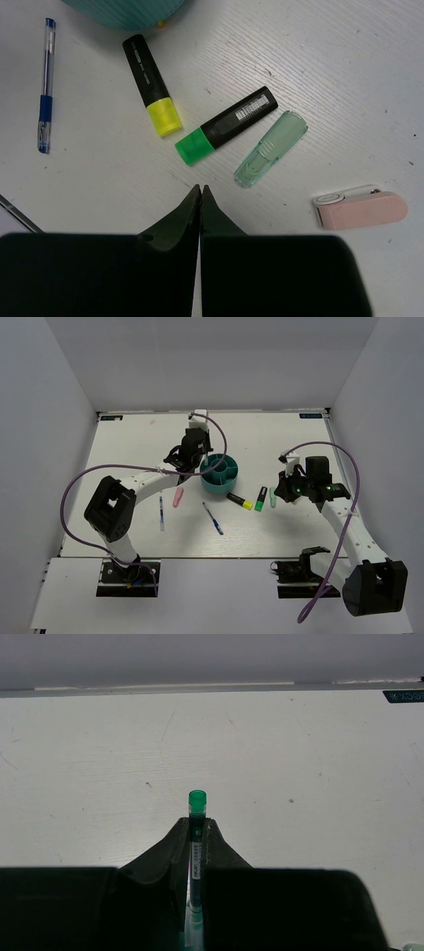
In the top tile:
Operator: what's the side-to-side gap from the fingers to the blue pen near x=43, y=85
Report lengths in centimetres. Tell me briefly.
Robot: 18.7 centimetres to the left, more or less.
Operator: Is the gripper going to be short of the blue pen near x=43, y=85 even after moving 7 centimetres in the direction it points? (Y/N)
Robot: Y
